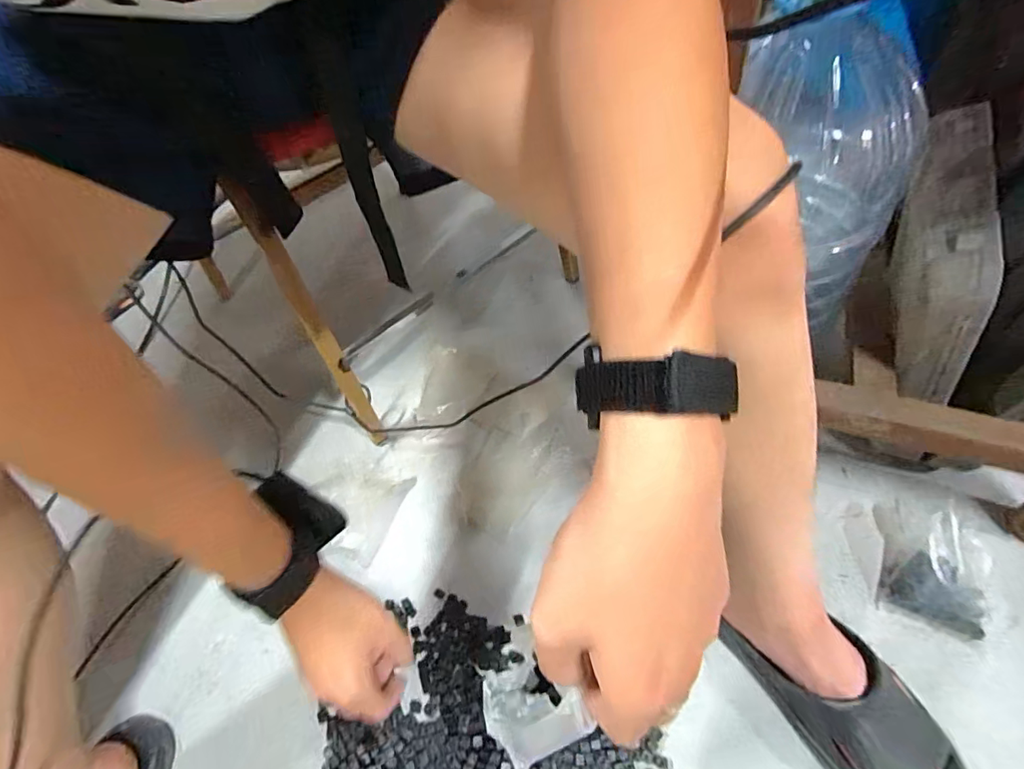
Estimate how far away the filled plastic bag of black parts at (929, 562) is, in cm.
54.1
